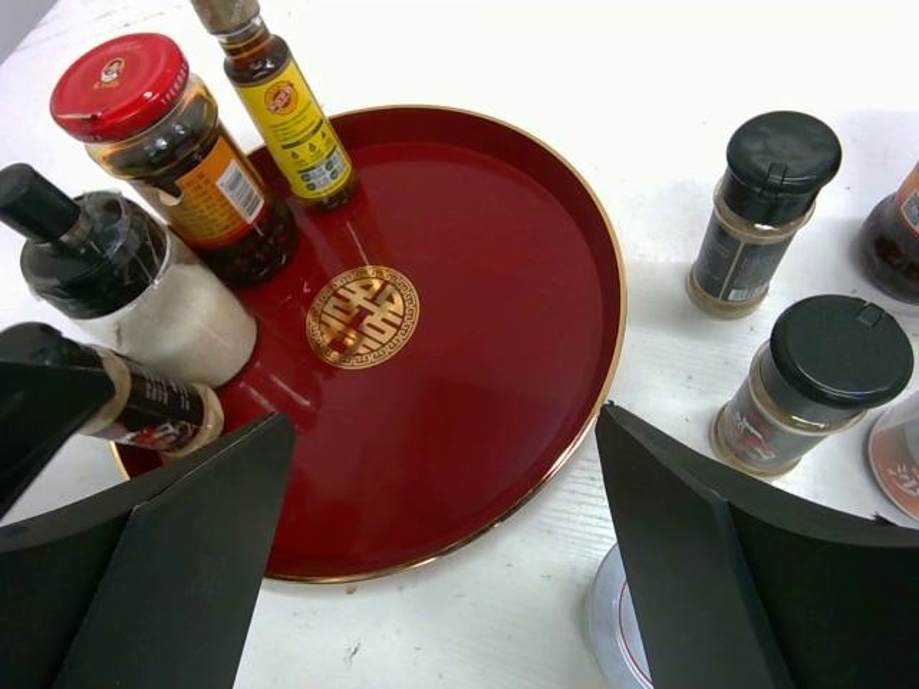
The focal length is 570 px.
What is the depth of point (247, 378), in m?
0.331
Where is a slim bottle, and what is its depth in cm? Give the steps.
Position in the image: (260, 65)
Edge pixels: (248, 113), (305, 82)
Size in the image = √((305 − 248)² + (113 − 82)²) = 65 px
Real size ≈ 3.6 cm
Distance = focal length × real size / size in the image = 570 × 3.6 / 65 = 31.6 cm
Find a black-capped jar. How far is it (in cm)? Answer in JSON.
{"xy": [783, 154], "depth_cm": 21.6}
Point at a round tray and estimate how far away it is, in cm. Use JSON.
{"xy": [441, 326], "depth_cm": 32.3}
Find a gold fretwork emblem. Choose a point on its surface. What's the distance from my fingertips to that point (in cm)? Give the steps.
Where the fingertips would meet: at (442, 422), depth ≈ 14.9 cm
Gold fretwork emblem: at (362, 319), depth ≈ 33.5 cm
Forward = object depth − fingertip depth = 33.5 − 14.9 = 18.6 cm
Right of the fingertips ≈ -5.4 cm
Down from the fingertips ≈ -3.7 cm
Straight-line distance = √(forward² + right² + down²) = √(18.6² + (-5.4)² + (-3.7)²) = 19.7 cm
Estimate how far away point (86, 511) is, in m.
0.083
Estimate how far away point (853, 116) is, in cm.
34.5
